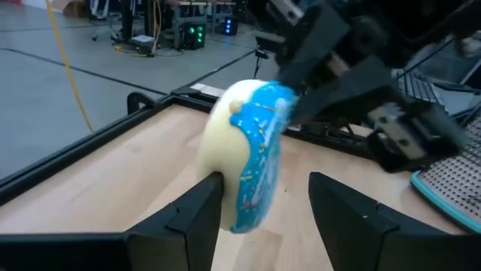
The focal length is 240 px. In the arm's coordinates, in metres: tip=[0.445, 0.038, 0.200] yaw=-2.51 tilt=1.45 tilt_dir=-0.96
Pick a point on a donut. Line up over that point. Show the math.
Donut: pixel (252, 150)
Going straight down, the gripper lands at: (265, 180)
Gap right in the image ~ -0.008 m
Gap up in the image ~ -0.003 m
Image right, in the arm's axes = (cos(yaw), sin(yaw)) = (cos(-2.51), sin(-2.51)) = (-0.807, -0.590)
Image up, in the arm's axes = (-sin(yaw), cos(yaw)) = (0.590, -0.807)
Move = gap right * image right + gap up * image up = -0.008 * (-0.807, -0.590) + (-0.003) * (0.590, -0.807) = (0.005, 0.007) m
New position = tip + move = (0.445, 0.038) + (0.005, 0.007) = (0.450, 0.045) m
Distance to move = sqrt(0.005**2 + 0.007**2) = 0.009 m
Lined up to begin with (within 0.02 m)? 0.009 < 0.02, so yes
